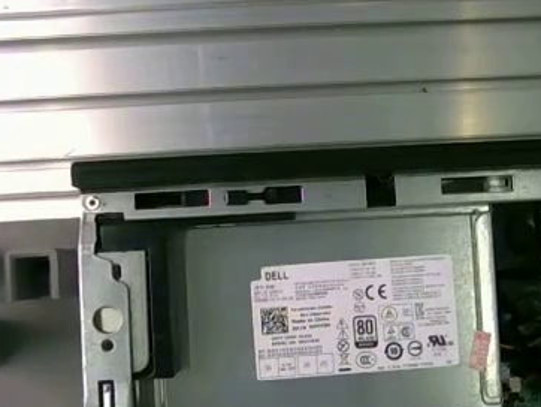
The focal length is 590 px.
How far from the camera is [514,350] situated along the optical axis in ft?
1.154

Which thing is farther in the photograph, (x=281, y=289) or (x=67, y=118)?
(x=67, y=118)

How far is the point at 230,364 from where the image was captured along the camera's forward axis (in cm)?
21.8

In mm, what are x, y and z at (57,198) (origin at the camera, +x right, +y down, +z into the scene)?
(-137, -3, 381)

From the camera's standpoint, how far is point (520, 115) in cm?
39.3

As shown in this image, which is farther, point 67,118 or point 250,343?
point 67,118

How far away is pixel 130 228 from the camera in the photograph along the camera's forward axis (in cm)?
21.2

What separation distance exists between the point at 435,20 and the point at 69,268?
28.3cm

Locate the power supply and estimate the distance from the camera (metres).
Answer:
(332, 328), 0.220 metres

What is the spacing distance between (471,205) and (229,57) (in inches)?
8.68

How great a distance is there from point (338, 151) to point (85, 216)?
0.308ft

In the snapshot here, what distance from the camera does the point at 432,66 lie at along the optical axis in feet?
1.297

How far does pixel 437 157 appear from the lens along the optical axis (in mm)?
216

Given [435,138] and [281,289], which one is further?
[435,138]

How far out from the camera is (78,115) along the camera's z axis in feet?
1.269

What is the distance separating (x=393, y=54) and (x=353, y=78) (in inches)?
1.24

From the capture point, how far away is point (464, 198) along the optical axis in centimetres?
21.7

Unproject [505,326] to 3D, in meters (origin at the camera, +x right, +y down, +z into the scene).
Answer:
(0.144, 0.076, 0.356)
